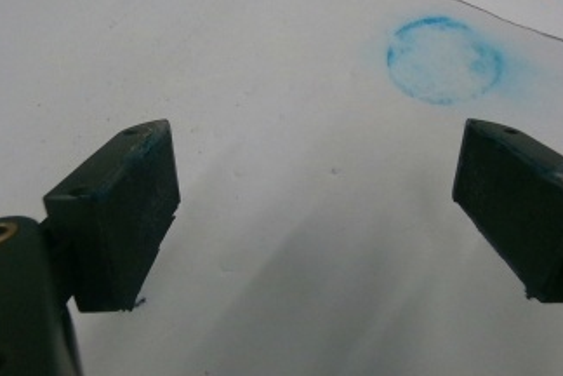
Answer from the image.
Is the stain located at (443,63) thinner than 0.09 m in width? Yes
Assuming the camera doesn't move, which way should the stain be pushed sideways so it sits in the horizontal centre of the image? Left
